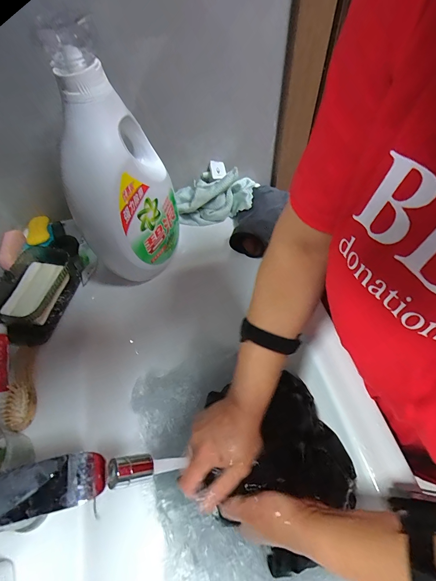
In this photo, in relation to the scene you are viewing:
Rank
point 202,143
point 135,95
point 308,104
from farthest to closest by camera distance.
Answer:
point 202,143, point 308,104, point 135,95

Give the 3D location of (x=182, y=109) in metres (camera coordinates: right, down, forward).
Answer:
(-0.074, -0.382, 0.616)

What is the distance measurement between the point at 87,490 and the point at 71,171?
15.09 inches

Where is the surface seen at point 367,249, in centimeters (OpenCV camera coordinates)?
(10.2, -2.8, 20.0)

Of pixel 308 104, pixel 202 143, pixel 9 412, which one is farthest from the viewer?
pixel 202 143

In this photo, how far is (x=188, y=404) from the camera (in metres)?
0.489

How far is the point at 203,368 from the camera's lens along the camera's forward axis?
517mm

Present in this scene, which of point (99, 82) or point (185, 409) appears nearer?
point (99, 82)

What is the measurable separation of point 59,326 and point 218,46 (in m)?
0.607

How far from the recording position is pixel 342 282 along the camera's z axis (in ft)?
0.788

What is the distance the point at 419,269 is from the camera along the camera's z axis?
0.568ft

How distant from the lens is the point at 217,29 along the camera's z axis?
543 millimetres

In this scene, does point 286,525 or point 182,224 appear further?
point 182,224

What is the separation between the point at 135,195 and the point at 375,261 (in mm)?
309

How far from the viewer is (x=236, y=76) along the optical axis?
66.5cm

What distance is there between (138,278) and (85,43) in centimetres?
32.8

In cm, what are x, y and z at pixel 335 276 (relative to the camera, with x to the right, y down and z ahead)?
(10.2, -1.2, 25.4)

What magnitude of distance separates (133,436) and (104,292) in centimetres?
24.8

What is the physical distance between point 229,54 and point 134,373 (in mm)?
671

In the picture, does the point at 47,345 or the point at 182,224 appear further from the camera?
the point at 182,224

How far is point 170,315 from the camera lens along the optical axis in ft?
1.813

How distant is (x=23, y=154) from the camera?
56.7 centimetres

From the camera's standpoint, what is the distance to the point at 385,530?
0.849 feet
